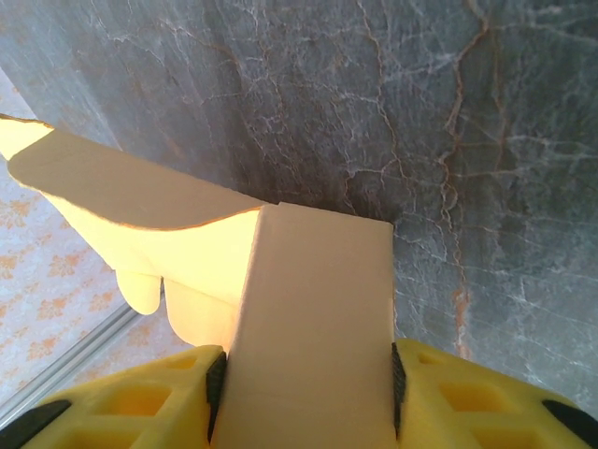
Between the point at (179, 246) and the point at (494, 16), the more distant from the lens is the point at (179, 246).
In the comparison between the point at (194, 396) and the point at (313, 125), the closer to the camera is the point at (194, 396).
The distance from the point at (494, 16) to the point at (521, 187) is 3.8 centimeters.
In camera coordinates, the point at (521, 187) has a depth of 8.3 centimeters.
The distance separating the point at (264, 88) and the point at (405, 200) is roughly 5.9 centimeters.
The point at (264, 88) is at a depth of 12.2 centimeters.
